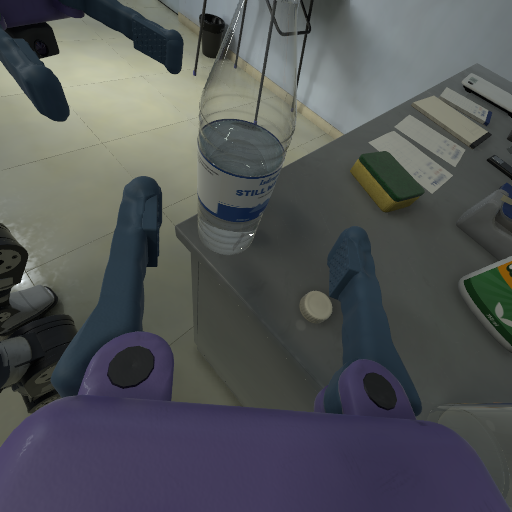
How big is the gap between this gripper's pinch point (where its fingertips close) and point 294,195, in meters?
0.205

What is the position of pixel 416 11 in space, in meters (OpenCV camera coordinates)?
(0.891, -1.358, 1.276)

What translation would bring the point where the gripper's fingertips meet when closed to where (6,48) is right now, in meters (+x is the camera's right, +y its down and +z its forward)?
(-0.146, -0.104, 0.001)

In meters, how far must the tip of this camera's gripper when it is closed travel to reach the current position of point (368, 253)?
0.065

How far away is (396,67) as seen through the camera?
4.774ft

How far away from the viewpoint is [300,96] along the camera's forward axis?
6.492ft

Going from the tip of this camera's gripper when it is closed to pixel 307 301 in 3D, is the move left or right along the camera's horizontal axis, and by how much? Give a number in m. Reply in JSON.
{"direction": "right", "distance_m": 0.053}

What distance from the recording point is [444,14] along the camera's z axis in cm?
121.4

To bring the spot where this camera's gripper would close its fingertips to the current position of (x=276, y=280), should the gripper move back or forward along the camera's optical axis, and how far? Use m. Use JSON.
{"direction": "forward", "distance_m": 0.113}

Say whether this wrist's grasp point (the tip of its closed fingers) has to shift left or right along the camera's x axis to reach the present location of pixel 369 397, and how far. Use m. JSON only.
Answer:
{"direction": "right", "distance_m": 0.031}

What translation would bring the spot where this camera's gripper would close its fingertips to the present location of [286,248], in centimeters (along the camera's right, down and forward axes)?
(3.7, 1.0, 13.8)

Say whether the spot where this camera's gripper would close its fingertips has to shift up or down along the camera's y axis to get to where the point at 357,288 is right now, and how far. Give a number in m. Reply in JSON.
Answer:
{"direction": "down", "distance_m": 0.033}

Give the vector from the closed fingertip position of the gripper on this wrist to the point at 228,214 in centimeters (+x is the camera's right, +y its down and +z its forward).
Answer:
(-2.1, -1.5, 5.2)

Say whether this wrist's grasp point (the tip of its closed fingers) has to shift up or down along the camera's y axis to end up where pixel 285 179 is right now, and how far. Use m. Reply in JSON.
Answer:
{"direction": "up", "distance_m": 0.092}

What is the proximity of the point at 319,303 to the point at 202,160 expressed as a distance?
6.63 inches

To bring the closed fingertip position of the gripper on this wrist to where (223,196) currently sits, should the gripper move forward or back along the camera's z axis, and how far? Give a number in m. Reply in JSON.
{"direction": "forward", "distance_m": 0.037}

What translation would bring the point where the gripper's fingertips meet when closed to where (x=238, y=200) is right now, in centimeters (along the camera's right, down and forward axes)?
(-1.2, -2.3, 3.8)

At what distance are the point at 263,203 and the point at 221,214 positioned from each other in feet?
0.117

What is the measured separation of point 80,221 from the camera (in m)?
1.085

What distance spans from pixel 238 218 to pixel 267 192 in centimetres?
3.2
